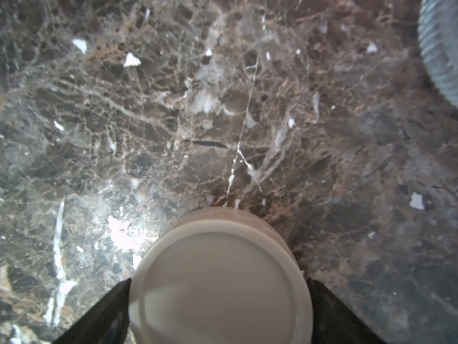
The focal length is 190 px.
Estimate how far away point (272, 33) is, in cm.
9.0
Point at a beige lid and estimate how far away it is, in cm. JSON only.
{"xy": [220, 290], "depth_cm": 7.8}
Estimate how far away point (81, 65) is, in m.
0.10
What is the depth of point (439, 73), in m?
0.08
